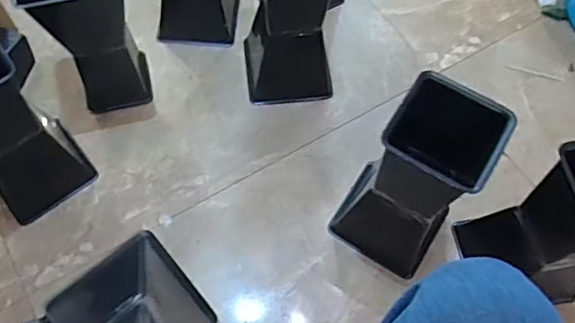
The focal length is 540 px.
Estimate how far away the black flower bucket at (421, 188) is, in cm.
73.7
